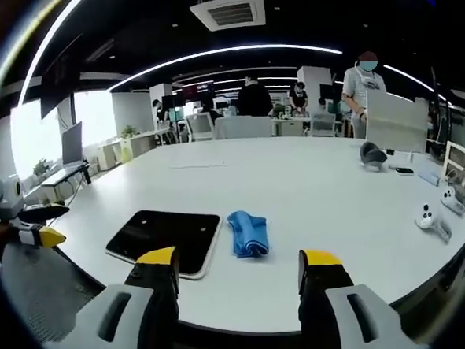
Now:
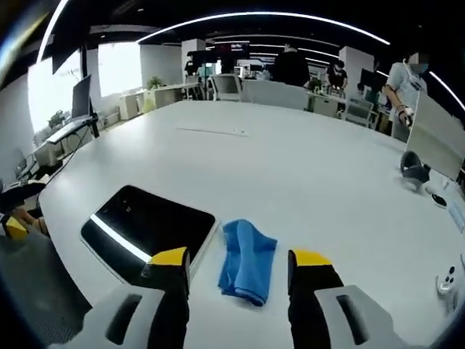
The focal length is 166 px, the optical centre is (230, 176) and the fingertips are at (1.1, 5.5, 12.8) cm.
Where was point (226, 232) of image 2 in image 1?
[231, 220]
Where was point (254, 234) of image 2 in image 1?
[249, 217]
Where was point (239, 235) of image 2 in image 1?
[239, 218]
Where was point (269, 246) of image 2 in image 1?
[261, 223]
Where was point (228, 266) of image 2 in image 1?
[237, 240]
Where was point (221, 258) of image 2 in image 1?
[230, 238]
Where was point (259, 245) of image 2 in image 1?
[255, 223]
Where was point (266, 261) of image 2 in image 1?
[262, 231]
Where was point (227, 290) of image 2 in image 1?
[240, 253]
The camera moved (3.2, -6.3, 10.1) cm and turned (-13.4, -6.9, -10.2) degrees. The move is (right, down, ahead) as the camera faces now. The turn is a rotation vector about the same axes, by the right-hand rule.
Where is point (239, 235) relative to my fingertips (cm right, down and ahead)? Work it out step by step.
Match in image 1: (239, 218)
Lens distortion: small
Corrected for the turn = (239, 218) rotated by (13.4, 6.9, 10.2) degrees = (255, 181)
Disparity in y = 181 - 235 = -54 px
Pixels from centre = 181 - 176 = 5 px
Depth = (focal length × move down - pixels from centre × move ahead) / disparity = (166 × (-6.3) - 5 × 10.1) / (-54) = (-1045.8 - 50.5) / (-54) = -1096.3 / (-54) = 20.3 cm
Right of the camera ≈ 1.1 cm
Down from the camera ≈ 7.6 cm
Offset = (right, down, depth) - fingertips = (1.1, 7.6, 20.3) - (1.1, 5.5, 12.8) = (0.0, 2.1, 7.5) cm
Is that point where the fingertips would close? no
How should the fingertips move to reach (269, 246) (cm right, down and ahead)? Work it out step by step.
Match in image 1: (261, 223)
Lens distortion: too large to triangulate
Depth ≈ 19.2 cm
Right of the camera ≈ 4.9 cm
Down from the camera ≈ 8.9 cm
Offset = (right, down, depth) - fingertips = (4.9, 8.9, 19.2) - (1.1, 5.5, 12.8) = (3.8, 3.4, 6.4) cm
Is that point where the fingertips would close? no
